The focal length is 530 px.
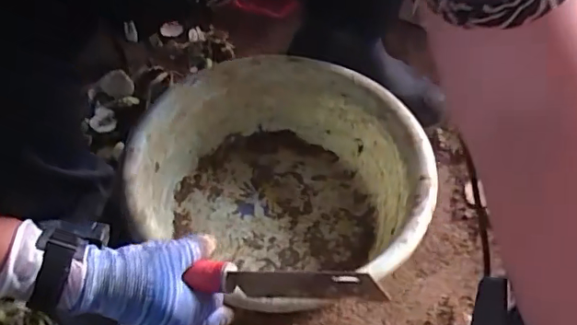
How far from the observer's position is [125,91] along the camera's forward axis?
2.384ft

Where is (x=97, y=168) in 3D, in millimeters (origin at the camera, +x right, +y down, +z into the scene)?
(-177, 5, 481)

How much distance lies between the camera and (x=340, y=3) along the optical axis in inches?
28.83

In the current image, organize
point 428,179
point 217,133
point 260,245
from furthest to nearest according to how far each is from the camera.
1. point 217,133
2. point 260,245
3. point 428,179

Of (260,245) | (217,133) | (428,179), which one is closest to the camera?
(428,179)

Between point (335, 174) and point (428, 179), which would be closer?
point (428, 179)

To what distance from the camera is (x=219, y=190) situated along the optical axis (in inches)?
27.38

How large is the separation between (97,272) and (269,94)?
14.47 inches

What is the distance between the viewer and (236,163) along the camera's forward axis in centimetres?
71.9

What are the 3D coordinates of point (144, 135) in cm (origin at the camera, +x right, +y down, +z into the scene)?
(-16.3, -3.0, 59.0)

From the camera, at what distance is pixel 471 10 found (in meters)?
0.269

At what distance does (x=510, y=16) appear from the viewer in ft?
0.862

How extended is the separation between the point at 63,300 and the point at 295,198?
352 millimetres

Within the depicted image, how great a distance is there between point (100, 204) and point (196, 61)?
13.06 inches

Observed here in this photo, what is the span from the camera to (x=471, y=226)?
0.699 m

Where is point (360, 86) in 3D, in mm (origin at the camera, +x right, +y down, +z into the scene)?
(91, -97, 676)

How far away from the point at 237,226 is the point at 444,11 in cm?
43.6

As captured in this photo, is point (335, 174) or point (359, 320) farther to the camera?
point (335, 174)

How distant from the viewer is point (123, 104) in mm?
722

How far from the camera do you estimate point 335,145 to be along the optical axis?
736 millimetres

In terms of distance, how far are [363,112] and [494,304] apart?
1.179 feet

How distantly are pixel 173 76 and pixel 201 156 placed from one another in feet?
0.398
